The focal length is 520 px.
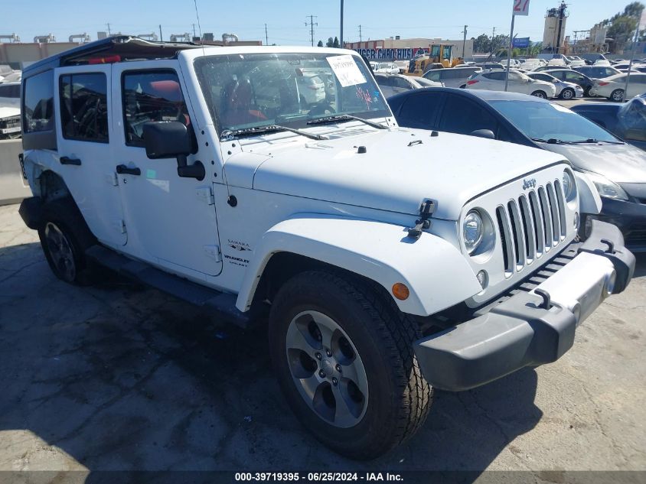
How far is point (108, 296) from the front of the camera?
16.1ft

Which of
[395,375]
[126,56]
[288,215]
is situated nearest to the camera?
[395,375]

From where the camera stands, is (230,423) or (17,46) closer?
(230,423)

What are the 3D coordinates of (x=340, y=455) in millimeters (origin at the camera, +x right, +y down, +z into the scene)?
(93, 1110, 2699)

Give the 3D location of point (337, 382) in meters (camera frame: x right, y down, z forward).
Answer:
(0.07, 0.73, 2.68)

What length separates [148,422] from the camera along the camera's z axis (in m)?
3.09

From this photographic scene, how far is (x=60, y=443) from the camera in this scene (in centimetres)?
294

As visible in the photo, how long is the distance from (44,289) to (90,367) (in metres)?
1.84

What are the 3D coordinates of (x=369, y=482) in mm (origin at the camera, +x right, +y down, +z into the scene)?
(230, 1200, 2584)

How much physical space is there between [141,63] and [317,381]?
2392 millimetres

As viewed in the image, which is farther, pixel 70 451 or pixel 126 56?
pixel 126 56

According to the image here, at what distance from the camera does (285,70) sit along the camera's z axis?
354 centimetres

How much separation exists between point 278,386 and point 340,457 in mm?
776

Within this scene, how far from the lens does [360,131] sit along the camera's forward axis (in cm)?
374

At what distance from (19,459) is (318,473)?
1.64m

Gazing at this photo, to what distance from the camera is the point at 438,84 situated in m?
20.9

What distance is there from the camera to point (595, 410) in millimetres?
3072

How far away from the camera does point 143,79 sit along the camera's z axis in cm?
353

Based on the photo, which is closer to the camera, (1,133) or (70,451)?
(70,451)

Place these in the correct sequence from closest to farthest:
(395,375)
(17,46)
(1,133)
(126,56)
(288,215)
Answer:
(395,375) < (288,215) < (126,56) < (1,133) < (17,46)

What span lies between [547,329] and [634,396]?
1486 millimetres

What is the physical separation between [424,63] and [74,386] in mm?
34371

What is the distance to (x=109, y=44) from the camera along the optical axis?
12.1 ft
